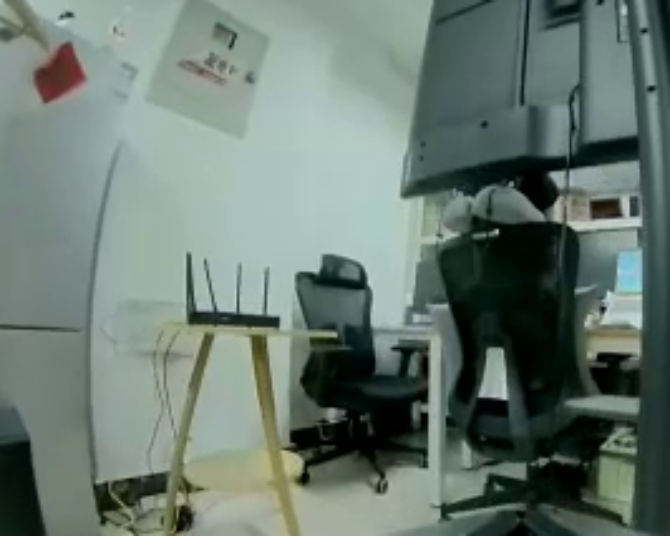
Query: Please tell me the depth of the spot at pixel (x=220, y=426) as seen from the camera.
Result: 1.72 meters
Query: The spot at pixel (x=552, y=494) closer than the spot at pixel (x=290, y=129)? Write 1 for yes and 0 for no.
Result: 1
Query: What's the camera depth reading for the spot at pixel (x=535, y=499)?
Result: 0.98 meters
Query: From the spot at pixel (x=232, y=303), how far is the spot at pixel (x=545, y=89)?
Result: 1.57 meters
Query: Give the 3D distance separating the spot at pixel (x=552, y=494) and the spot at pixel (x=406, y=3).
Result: 2.98 meters
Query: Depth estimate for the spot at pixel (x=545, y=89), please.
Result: 0.55 meters
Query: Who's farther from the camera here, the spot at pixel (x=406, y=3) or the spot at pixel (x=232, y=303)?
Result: the spot at pixel (x=406, y=3)
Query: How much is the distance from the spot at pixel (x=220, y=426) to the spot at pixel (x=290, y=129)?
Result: 1.45 meters
